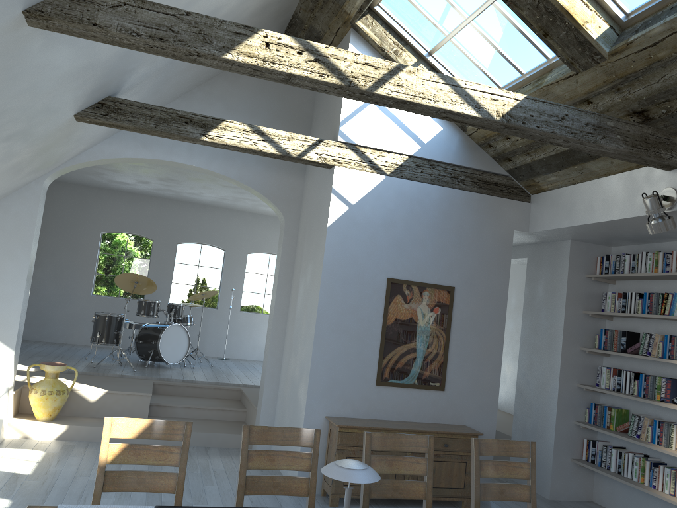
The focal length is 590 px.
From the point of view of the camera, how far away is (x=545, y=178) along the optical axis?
5.89 metres

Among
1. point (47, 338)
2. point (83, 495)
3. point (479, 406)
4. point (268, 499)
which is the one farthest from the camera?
point (47, 338)

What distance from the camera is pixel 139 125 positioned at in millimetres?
5175

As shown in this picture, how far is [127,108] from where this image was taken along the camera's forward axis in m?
5.16

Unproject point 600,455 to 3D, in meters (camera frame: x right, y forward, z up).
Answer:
(2.70, 6.03, -2.07)

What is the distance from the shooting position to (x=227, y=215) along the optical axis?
11736mm

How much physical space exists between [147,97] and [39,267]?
6.28 m

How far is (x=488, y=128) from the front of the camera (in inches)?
162

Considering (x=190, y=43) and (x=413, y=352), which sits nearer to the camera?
(x=190, y=43)

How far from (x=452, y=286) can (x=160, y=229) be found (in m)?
7.13

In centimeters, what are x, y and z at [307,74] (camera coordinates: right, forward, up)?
(-19, 358, 110)

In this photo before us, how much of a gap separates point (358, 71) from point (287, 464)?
2.42 metres

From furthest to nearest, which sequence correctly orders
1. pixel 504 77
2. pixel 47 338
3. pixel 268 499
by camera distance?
pixel 47 338 → pixel 504 77 → pixel 268 499

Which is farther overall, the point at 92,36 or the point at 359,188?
the point at 359,188

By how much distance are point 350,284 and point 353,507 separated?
2000 mm

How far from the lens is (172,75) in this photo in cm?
569

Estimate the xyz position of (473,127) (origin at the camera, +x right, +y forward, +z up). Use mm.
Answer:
(1366, 5924, 1273)

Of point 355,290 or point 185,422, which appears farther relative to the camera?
point 355,290

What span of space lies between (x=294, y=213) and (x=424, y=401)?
2.57m

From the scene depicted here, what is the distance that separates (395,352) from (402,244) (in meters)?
1.06

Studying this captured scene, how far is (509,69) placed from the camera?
17.5 feet

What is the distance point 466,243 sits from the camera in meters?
6.04

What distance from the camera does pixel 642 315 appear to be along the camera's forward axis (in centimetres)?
561
